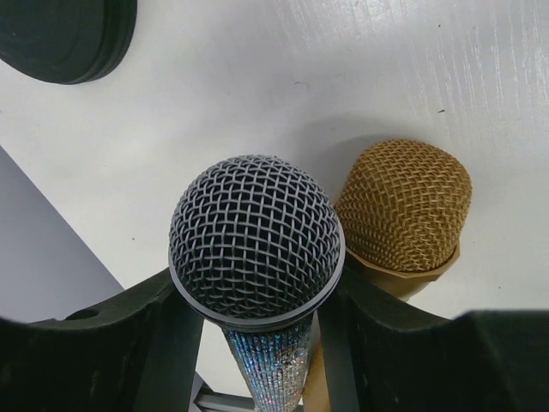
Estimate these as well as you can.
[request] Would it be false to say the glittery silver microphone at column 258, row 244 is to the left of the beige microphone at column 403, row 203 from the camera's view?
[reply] no
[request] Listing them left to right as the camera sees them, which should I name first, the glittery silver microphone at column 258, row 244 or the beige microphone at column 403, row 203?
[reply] the glittery silver microphone
